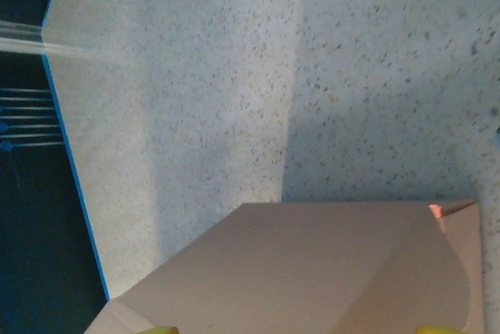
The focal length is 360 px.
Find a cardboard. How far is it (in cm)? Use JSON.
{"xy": [299, 301], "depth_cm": 13.4}
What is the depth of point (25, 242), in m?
0.665
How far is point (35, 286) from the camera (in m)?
0.665
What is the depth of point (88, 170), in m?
0.626
